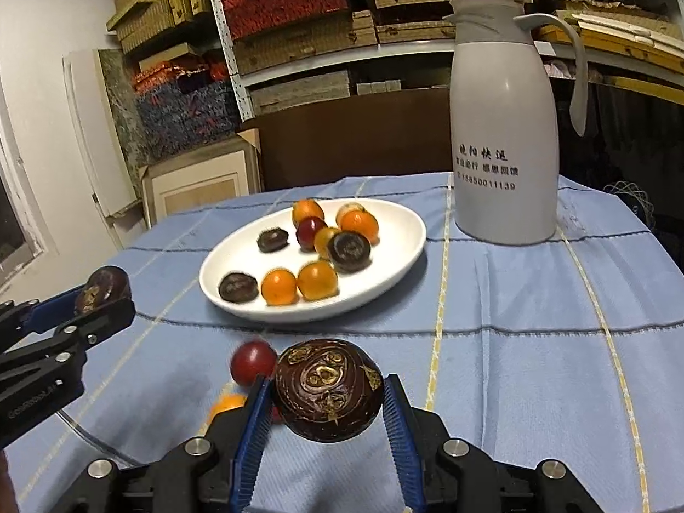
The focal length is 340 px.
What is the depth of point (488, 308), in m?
0.277
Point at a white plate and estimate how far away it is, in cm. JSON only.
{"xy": [397, 250], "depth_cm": 36.9}
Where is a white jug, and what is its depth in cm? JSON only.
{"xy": [504, 119], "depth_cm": 27.9}
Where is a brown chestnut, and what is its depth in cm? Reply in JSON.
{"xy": [327, 383], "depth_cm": 11.2}
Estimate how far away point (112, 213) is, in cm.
128.6
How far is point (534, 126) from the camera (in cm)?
27.2
